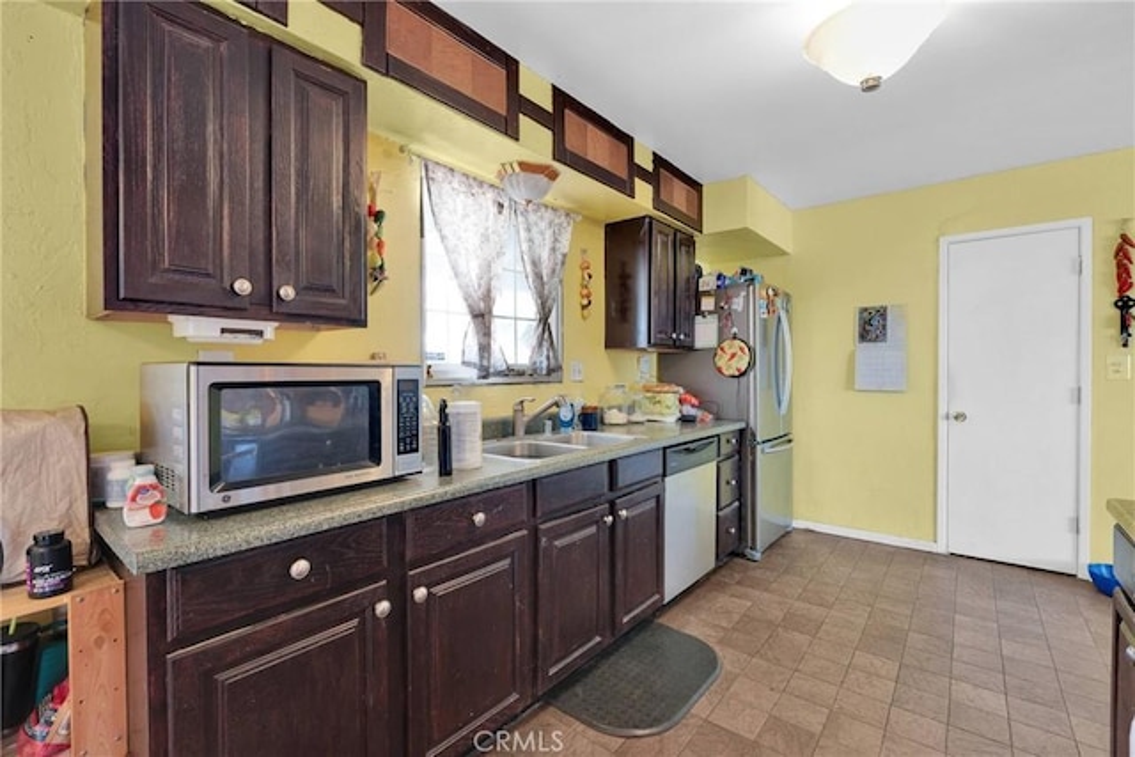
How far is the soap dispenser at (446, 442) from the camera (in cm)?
158.3
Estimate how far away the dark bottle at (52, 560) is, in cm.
99.9
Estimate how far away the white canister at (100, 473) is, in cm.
124.5
